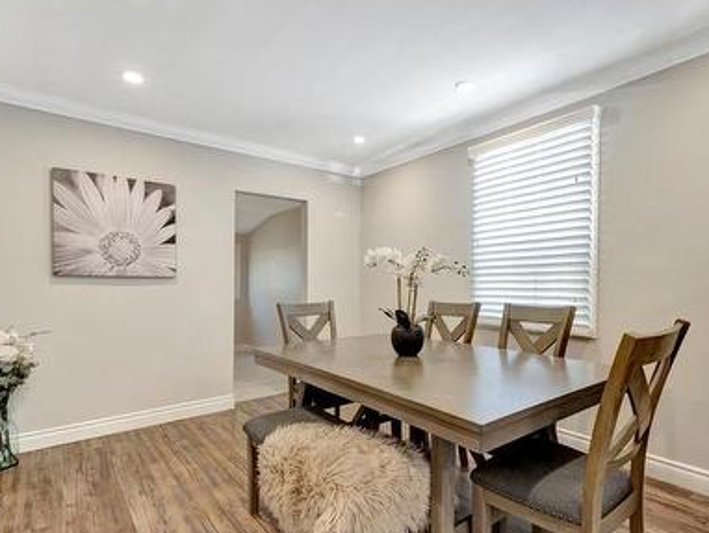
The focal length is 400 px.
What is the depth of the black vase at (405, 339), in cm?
197.5
